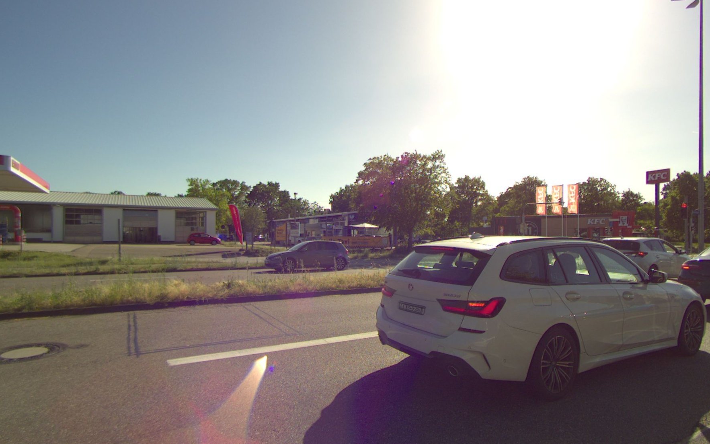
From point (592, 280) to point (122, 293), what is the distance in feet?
25.6

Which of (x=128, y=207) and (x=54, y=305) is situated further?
(x=128, y=207)

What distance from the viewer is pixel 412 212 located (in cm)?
3147

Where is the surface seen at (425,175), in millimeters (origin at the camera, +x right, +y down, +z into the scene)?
(5845, -3695, 32816)

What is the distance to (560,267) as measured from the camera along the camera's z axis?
14.0ft

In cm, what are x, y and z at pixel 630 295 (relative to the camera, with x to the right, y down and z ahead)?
(303, 78, 432)

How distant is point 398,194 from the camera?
100 feet

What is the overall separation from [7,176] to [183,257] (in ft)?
65.1

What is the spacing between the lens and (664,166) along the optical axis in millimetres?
77925

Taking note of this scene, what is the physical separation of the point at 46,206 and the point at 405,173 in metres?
42.1

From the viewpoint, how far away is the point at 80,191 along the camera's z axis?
53.9m

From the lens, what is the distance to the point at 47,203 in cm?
4581

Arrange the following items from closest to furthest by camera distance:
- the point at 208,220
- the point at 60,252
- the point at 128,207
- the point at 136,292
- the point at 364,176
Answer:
the point at 136,292
the point at 60,252
the point at 364,176
the point at 128,207
the point at 208,220

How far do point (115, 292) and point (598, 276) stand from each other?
26.2ft

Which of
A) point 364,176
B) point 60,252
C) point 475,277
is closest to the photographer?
point 475,277

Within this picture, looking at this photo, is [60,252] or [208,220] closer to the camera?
[60,252]

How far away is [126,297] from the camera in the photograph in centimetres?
753

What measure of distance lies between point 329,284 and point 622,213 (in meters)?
78.2

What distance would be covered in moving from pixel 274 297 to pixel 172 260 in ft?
43.4

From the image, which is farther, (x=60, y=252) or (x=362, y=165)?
(x=362, y=165)

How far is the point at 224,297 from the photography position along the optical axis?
827 cm

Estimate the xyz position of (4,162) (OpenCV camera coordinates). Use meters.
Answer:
(-23.03, -3.78, 26.15)

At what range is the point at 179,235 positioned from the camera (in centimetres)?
5320
